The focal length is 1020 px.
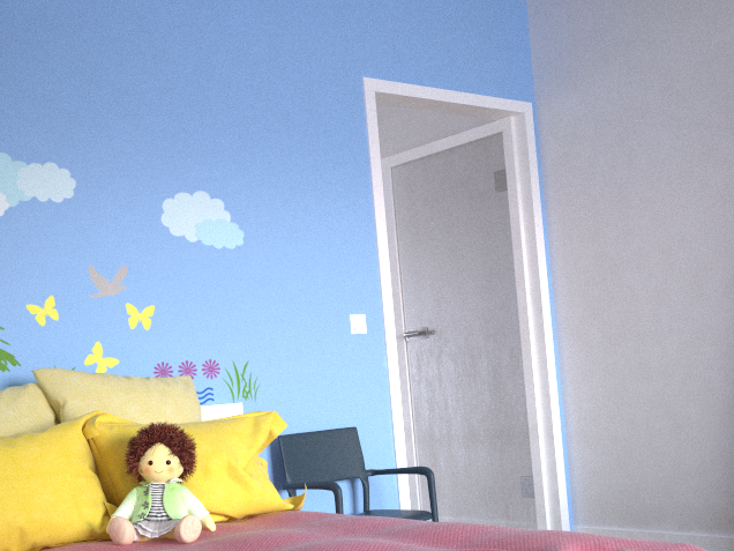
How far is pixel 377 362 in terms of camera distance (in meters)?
4.24

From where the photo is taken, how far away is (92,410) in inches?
122

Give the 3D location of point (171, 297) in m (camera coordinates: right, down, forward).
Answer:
(-0.71, 0.08, 3.70)

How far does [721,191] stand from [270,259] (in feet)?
6.15

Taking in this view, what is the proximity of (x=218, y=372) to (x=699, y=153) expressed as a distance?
220cm

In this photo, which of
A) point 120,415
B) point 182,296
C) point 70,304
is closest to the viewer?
point 120,415

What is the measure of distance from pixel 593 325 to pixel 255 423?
2.15 metres

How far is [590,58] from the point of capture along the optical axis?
4.81 m

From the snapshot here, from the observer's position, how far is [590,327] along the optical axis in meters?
4.78

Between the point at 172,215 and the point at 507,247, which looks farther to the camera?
the point at 507,247

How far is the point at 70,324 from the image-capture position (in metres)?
3.45

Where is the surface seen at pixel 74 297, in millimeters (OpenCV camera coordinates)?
(-993, 75, 3475)

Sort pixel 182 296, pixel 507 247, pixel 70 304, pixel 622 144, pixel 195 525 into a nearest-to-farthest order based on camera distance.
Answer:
1. pixel 195 525
2. pixel 70 304
3. pixel 182 296
4. pixel 622 144
5. pixel 507 247

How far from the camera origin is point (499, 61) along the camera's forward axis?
4947 mm

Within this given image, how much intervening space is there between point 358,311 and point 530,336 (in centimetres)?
109

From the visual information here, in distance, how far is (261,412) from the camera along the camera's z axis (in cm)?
322

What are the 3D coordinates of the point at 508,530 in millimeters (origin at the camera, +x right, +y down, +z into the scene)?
(329, 593, 2338)

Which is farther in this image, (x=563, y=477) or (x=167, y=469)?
(x=563, y=477)

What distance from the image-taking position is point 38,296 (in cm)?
340

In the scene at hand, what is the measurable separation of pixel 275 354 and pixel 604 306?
165 centimetres

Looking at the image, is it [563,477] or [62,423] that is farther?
[563,477]

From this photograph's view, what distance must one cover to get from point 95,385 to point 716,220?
2.61 m

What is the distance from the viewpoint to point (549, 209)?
4.99 meters
